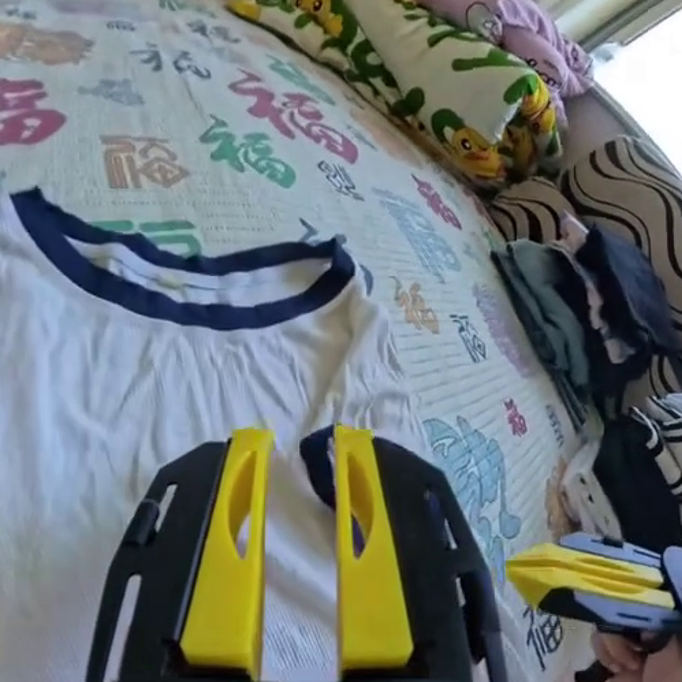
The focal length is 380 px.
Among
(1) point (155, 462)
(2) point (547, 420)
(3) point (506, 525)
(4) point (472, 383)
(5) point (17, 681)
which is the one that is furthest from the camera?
(2) point (547, 420)

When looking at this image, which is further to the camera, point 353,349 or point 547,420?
point 547,420

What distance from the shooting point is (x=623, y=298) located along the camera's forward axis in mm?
500

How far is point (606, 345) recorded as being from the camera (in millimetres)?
550

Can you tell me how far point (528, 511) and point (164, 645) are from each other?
1.198 ft

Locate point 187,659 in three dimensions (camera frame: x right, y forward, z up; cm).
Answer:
(-2.6, 4.8, -5.5)

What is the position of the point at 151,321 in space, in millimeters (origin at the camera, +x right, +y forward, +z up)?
(-98, 186, 13)

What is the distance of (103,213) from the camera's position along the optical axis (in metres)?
0.205

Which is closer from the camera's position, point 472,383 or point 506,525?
point 506,525

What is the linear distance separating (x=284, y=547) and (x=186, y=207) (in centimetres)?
22.5

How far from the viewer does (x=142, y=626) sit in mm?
50

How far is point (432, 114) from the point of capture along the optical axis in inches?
29.92

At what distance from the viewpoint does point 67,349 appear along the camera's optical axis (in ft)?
0.497

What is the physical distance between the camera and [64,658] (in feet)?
0.273

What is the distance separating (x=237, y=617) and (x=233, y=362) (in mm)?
159

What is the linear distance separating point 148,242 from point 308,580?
20.9 cm

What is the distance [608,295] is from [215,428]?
0.612 m

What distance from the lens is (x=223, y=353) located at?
0.668 ft

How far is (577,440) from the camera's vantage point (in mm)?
538

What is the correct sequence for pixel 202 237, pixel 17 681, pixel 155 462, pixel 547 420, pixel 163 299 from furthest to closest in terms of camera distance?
pixel 547 420 > pixel 202 237 > pixel 163 299 > pixel 155 462 > pixel 17 681

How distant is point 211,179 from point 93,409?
0.205 metres

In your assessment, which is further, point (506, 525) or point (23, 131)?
point (506, 525)

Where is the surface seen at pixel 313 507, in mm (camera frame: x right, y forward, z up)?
(-13, 186, -86)
